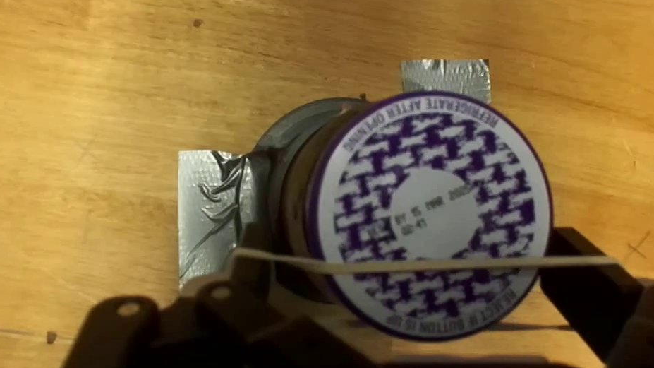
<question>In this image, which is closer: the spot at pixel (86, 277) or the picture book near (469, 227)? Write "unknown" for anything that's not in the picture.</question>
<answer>unknown</answer>
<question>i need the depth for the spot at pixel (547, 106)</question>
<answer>around 284 mm</answer>
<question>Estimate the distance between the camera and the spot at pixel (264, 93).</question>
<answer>around 262 mm</answer>
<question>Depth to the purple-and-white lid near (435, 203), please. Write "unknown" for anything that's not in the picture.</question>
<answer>around 137 mm</answer>
